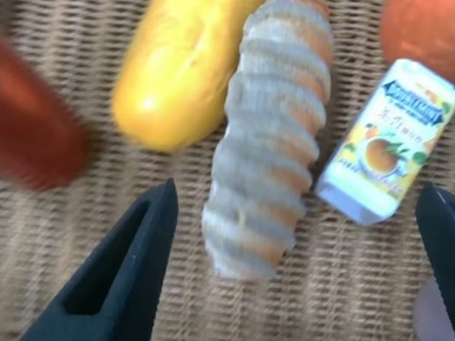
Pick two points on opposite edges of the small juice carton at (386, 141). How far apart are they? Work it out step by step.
Physical size ≈ 4.1 cm
Endpoints: (354, 123), (424, 164)
Apparent size = sqrt((424 - 354)^2 + (164 - 123)^2) = 81 px
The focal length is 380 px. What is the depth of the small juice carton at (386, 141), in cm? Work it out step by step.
Distance = focal length * physical size / apparent size = 380 * 4.1 / 81 = 19.2 cm
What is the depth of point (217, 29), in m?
0.181
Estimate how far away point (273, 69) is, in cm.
17.1
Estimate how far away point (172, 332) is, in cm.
22.0
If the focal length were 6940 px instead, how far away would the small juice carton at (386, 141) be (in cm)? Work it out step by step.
Distance = focal length * physical size / apparent size = 6940 * 4.1 / 81 = 351.3 cm
